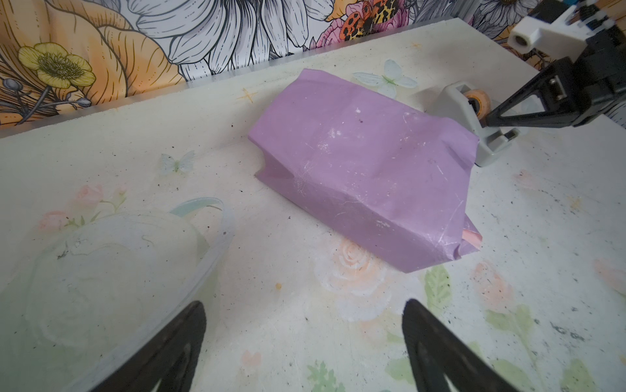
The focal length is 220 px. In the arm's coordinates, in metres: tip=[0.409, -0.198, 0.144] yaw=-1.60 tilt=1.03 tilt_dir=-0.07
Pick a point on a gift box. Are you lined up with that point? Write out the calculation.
Gift box: pixel (356, 145)
Spot straight below the gripper: (292, 328)
Offset right in the image ≈ 0.056 m
Offset up in the image ≈ 0.142 m
Image right, in the arm's axes = (cos(yaw), sin(yaw)) = (cos(-1.60), sin(-1.60)) = (-0.029, -1.000)
Image up, in the arm's axes = (-sin(yaw), cos(yaw)) = (1.000, -0.029)
Move = offset right × image right + offset up × image up = 0.056 × (-0.029, -1.000) + 0.142 × (1.000, -0.029) = (0.140, -0.060) m
New position = tip + move = (0.409, -0.198) + (0.140, -0.060) = (0.549, -0.258) m
Distance to move = √(0.140² + (-0.060)²) = 0.152 m
Lined up (within 0.02 m)? 0.152 ≥ 0.02, so no
